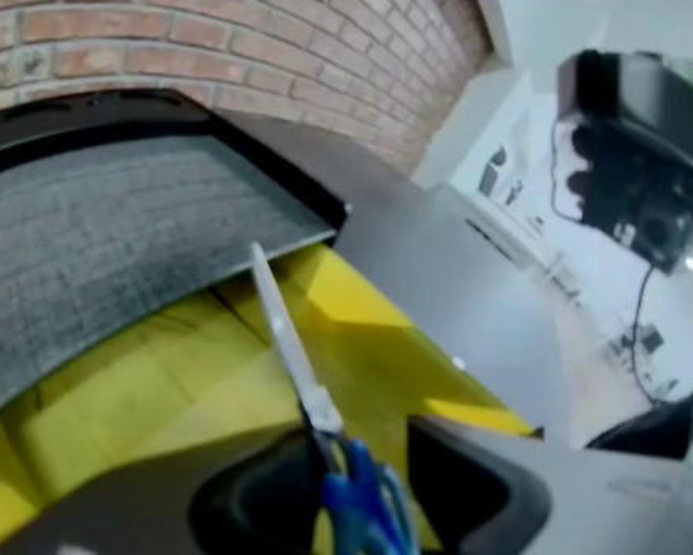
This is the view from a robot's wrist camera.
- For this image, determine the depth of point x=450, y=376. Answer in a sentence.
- Looking through the camera, point x=450, y=376 is about 0.135 meters away.
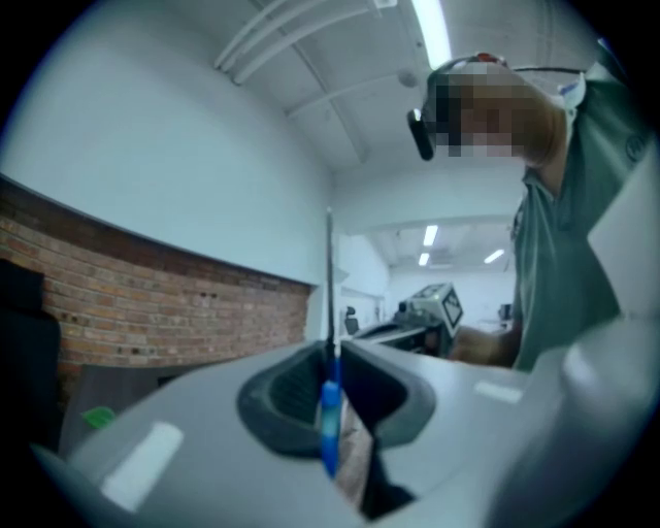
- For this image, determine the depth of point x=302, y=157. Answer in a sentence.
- Looking through the camera, point x=302, y=157 is about 1.444 meters away.
